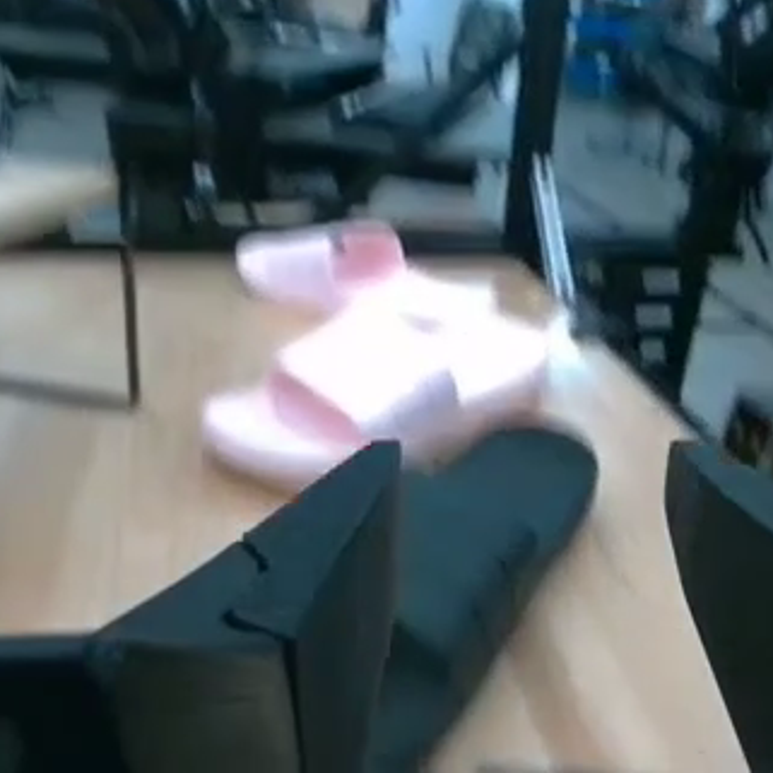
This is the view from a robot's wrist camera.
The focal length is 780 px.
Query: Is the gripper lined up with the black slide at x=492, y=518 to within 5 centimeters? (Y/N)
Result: N
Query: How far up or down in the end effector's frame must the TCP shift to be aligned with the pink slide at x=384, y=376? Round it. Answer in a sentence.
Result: Go 11 centimeters down.
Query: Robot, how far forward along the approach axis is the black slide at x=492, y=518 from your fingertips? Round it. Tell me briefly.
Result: Around 18 centimeters to go.
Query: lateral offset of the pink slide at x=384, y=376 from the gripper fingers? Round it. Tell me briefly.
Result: 6 centimeters to the left, more or less.
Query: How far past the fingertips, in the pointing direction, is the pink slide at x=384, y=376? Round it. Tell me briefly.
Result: Roughly 32 centimeters.
